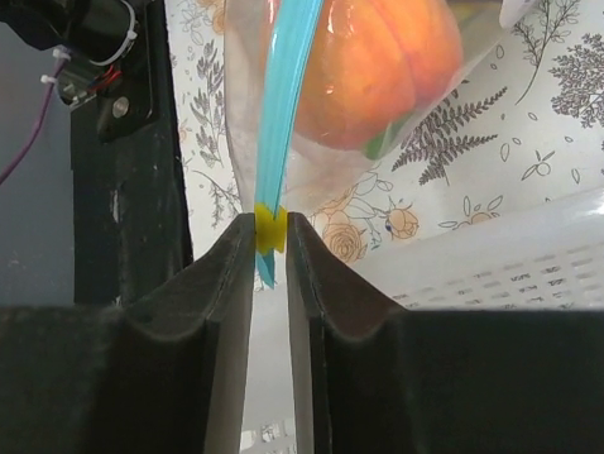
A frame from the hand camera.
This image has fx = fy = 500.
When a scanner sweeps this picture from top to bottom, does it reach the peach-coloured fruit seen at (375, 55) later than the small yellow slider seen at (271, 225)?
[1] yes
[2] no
[2] no
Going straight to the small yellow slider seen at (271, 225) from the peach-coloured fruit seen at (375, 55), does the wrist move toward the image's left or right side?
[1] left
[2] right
[1] left
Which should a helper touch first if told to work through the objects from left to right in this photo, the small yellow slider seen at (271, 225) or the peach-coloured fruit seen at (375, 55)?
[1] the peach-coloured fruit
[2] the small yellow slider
[2] the small yellow slider
